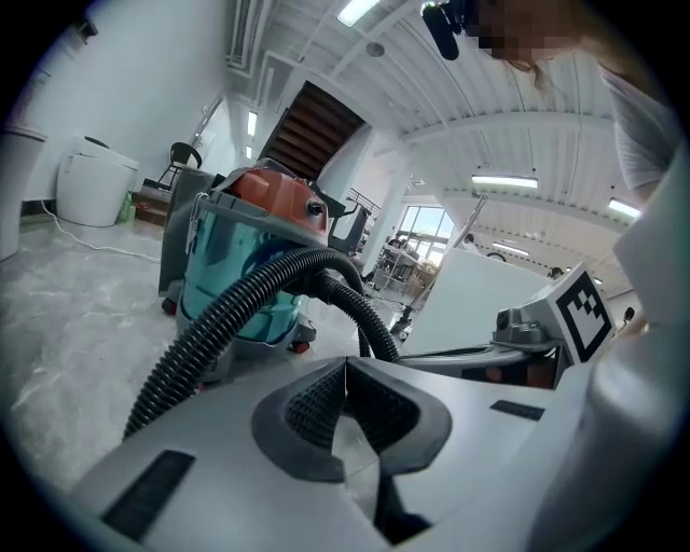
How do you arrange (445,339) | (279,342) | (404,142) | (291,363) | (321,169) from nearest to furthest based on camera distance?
(279,342) < (291,363) < (445,339) < (404,142) < (321,169)

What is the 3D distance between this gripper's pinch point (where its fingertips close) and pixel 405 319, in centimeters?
96.8

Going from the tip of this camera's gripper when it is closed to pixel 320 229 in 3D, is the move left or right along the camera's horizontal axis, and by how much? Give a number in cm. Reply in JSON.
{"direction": "left", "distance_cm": 5.7}

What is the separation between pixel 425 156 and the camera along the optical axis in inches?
107.59

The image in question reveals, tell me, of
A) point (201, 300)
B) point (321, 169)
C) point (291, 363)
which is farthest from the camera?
point (321, 169)

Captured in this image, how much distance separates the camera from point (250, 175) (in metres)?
0.262

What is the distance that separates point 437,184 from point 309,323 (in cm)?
447.7

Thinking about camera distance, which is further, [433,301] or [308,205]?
[433,301]

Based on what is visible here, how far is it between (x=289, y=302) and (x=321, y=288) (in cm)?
10.7

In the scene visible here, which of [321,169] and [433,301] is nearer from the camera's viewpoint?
[433,301]

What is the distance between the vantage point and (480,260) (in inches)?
24.11

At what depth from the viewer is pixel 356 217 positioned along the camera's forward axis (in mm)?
3057

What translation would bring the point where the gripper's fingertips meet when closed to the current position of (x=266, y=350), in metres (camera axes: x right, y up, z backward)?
(-0.175, -0.104, -0.208)

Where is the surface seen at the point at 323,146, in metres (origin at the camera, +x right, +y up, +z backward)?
(-0.420, 2.777, -2.858)

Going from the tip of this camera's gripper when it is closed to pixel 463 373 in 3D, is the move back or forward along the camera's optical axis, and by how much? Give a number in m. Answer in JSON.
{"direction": "back", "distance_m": 0.023}

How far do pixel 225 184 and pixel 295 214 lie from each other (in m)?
0.161

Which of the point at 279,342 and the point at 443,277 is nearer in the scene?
the point at 279,342

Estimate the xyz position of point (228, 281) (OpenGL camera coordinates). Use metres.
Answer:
(-0.212, -0.007, -0.263)

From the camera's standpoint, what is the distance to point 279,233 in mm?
251

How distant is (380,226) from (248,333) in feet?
9.811

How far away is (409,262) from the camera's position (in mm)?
3457

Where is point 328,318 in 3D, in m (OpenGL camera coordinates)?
(-0.080, -0.203, -0.808)

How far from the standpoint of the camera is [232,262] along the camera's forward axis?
254 millimetres

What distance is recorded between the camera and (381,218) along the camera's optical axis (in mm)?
2967

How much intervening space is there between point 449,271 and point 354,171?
8.375ft

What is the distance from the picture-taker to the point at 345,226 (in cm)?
301.2

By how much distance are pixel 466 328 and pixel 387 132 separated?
3305 mm
